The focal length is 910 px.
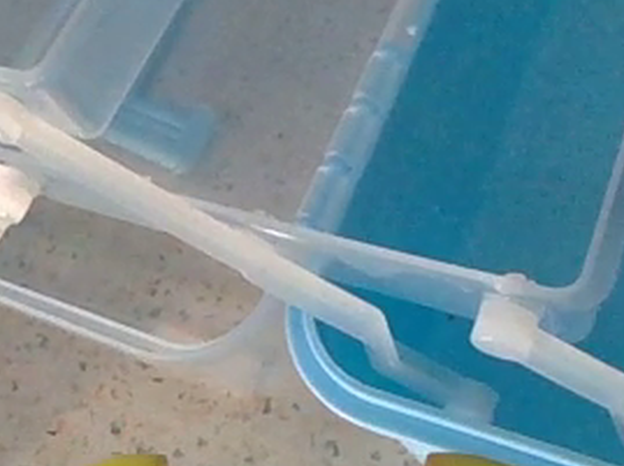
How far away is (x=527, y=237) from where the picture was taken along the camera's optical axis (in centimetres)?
24.6

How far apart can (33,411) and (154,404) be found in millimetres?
39

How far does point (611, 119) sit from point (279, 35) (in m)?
0.114

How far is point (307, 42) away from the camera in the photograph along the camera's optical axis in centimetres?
30.4

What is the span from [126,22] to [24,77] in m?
0.023

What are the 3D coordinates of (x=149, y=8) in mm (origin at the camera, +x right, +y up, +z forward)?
(-29, 41, 161)

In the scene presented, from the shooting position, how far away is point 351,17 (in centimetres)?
30.3

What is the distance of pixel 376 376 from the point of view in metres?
0.168

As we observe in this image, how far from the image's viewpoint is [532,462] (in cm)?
15.2

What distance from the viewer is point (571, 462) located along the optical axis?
148 mm

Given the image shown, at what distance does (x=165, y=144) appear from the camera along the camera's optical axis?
0.957ft

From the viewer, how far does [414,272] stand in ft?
0.481

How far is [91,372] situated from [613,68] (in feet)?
0.577

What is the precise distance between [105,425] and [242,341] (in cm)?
4.5

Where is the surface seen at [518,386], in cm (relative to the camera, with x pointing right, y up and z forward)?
(5.1, -3.7, 22.9)

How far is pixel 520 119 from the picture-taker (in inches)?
10.40

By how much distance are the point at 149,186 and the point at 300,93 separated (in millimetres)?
150

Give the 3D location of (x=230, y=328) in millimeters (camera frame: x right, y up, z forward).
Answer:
(-23, -27, 261)
